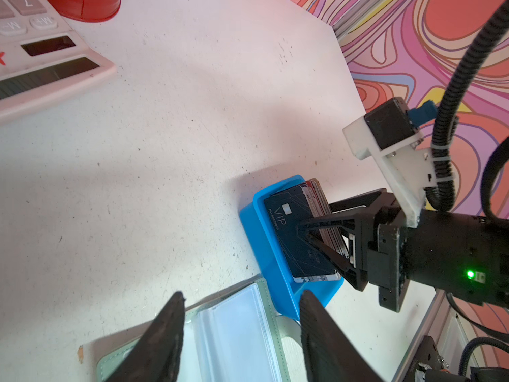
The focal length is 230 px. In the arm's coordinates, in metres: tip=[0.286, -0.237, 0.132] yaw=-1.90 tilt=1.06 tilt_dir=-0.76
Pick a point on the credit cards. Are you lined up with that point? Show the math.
Credit cards: pixel (285, 222)
Spot straight below the gripper: (150, 300)
Gap right in the picture ≈ 0.120 m
Gap up in the picture ≈ 0.069 m
Picture right, in the arm's axes = (cos(yaw), sin(yaw)) = (cos(-1.90), sin(-1.90)) = (-0.323, -0.946)
Picture up, in the arm's axes = (-sin(yaw), cos(yaw)) = (0.946, -0.323)
Move = gap right * picture right + gap up * picture up = 0.120 * (-0.323, -0.946) + 0.069 * (0.946, -0.323) = (0.027, -0.136) m
Goal = tip + move = (0.286, -0.237) + (0.027, -0.136) = (0.313, -0.373) m
Length of the move = sqrt(0.027^2 + (-0.136)^2) = 0.139 m
Lined up (within 0.02 m)? 0.139 >= 0.02, so no
